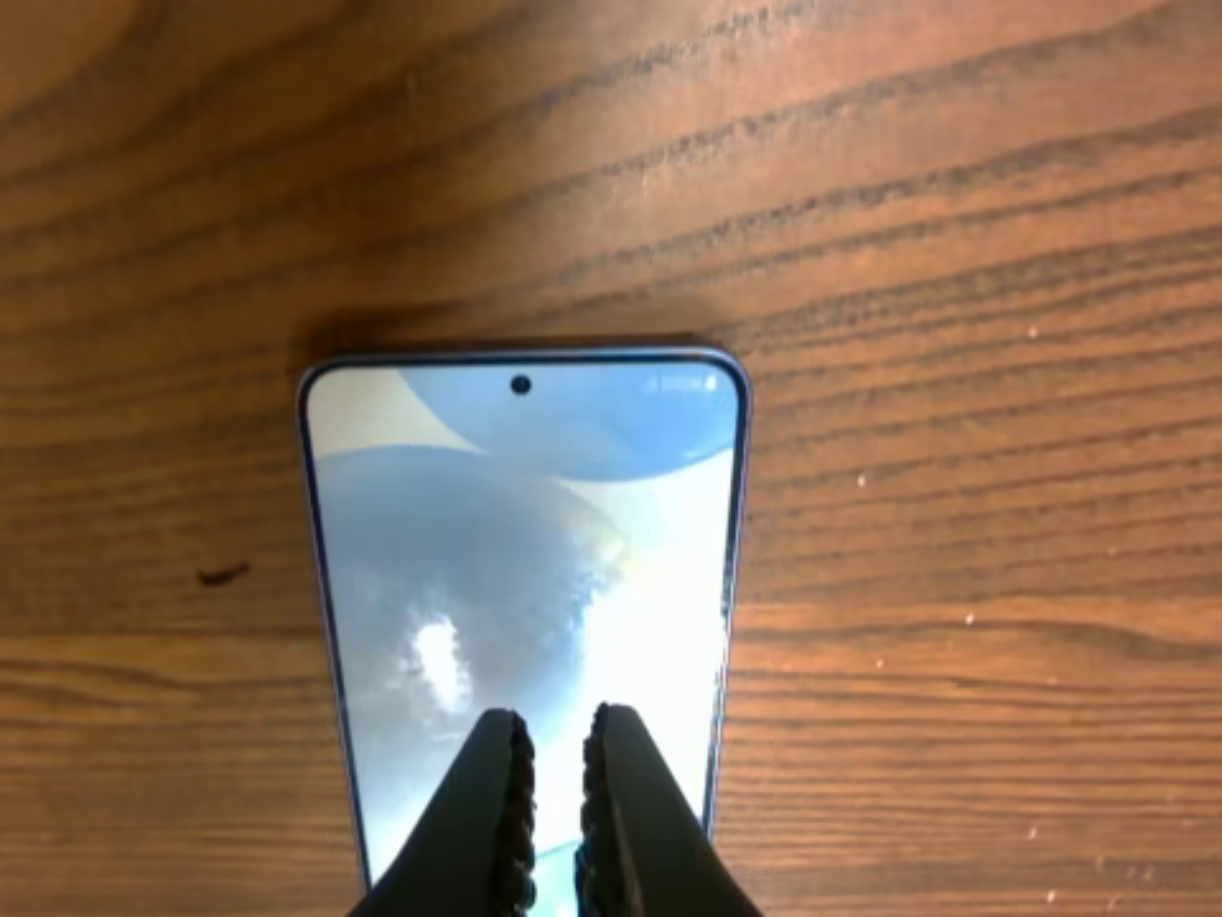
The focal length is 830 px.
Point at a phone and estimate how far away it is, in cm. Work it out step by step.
Location: (525, 472)
Edge pixels: (330, 637), (729, 627)
Size in pixels = sqrt((729 - 330)^2 + (637 - 627)^2) = 399 px
Actual size: about 7.4 cm
Distance = focal length * actual size / size in pixels = 830 * 7.4 / 399 = 15.4 cm
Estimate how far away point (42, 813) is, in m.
0.182
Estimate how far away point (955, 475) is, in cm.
15.1
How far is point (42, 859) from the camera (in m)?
0.187
